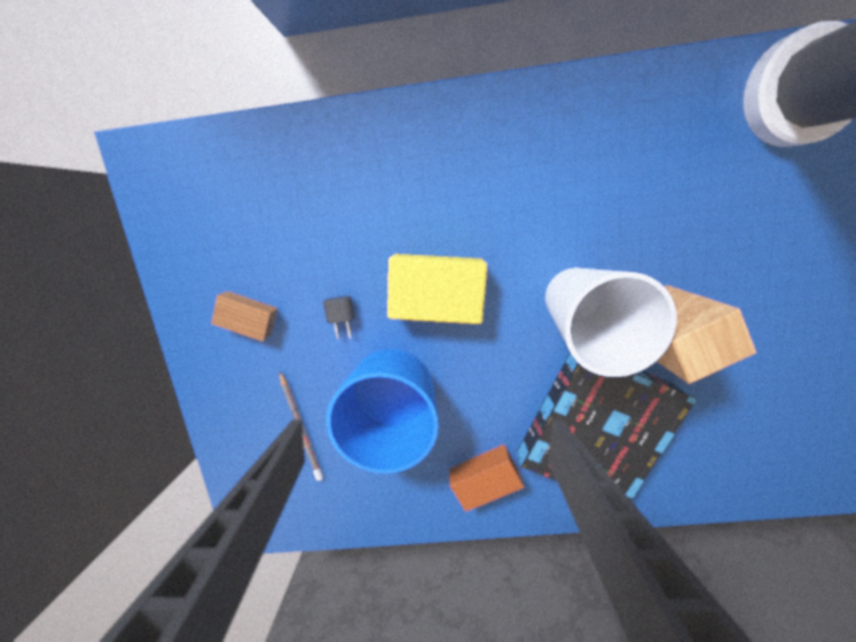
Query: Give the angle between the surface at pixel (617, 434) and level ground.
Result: Approx. 0 degrees.
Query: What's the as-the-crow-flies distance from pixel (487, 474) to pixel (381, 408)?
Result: Approx. 13 cm.
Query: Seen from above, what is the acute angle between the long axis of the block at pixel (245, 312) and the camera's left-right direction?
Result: Approx. 19 degrees.
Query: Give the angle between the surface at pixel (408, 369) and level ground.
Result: Approx. 86 degrees.
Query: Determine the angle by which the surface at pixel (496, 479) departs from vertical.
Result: Approx. 90 degrees.
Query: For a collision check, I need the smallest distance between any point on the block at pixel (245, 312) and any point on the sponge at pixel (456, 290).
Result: Approx. 12 cm.
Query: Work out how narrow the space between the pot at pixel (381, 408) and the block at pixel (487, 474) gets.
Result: Approx. 7 cm.
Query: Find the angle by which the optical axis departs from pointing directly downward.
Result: Approx. 16 degrees.
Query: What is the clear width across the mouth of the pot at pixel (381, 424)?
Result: Approx. 9 cm.
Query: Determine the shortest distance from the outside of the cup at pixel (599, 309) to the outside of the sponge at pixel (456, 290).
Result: Approx. 6 cm.
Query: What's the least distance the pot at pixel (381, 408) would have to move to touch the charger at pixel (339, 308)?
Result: Approx. 3 cm.
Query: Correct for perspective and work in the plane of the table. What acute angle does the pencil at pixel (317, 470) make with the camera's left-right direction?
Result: Approx. 76 degrees.
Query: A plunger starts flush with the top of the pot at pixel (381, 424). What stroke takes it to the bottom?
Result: Approx. 7 cm.
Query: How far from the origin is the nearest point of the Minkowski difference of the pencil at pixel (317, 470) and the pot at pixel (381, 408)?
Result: Approx. 6 cm.
